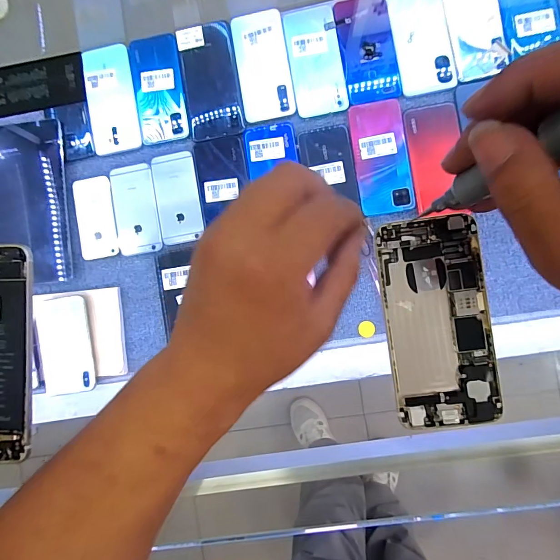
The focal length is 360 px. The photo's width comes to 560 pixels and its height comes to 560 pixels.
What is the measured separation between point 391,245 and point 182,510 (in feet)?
3.65

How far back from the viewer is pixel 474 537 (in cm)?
111.1

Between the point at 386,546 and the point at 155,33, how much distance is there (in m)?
1.12

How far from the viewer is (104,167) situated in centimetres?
54.2

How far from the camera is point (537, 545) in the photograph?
3.528ft

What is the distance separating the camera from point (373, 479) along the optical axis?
1058 millimetres

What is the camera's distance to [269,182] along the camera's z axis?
18.4 cm

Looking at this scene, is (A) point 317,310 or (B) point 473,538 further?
(B) point 473,538

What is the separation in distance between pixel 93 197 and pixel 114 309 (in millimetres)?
172

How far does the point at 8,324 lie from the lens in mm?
260

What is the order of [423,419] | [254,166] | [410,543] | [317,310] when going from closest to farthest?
[317,310], [423,419], [254,166], [410,543]

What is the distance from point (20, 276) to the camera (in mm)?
260

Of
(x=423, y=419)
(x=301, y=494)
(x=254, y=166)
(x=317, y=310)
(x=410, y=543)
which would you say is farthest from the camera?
(x=301, y=494)

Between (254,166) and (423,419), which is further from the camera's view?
(254,166)

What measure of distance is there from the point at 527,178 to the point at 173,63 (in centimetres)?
55.3

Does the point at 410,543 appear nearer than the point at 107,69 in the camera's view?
No

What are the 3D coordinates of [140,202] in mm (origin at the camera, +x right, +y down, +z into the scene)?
(-211, -116, 539)

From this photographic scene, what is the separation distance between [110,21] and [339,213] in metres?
0.58

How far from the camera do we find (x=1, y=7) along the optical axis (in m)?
0.27

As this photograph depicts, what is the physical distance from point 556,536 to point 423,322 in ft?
4.39

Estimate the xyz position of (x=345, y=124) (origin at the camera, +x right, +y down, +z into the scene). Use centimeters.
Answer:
(9.4, -22.4, 51.3)

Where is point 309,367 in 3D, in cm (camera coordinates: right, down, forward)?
(4.4, 12.9, 52.5)

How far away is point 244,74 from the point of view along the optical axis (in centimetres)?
52.8
